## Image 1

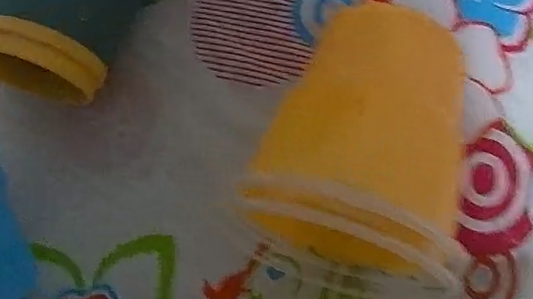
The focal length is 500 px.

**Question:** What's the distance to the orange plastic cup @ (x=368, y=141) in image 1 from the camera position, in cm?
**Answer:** 12.6

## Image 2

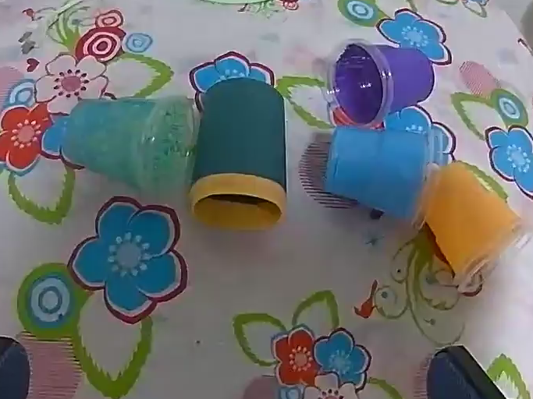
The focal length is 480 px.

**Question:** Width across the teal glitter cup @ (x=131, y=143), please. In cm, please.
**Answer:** 6.2

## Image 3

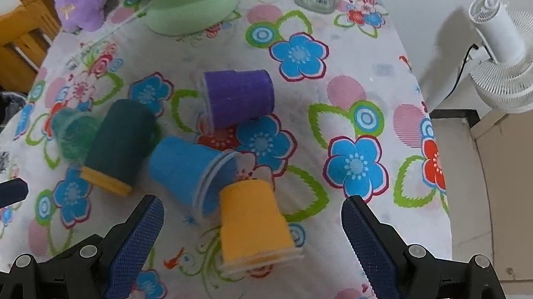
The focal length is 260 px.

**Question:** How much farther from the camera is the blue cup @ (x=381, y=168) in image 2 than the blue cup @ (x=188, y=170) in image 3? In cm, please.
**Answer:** 10.6

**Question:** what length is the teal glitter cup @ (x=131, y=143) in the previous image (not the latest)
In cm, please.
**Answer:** 9.7

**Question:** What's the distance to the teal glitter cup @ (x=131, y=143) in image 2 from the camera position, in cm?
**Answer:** 31.7

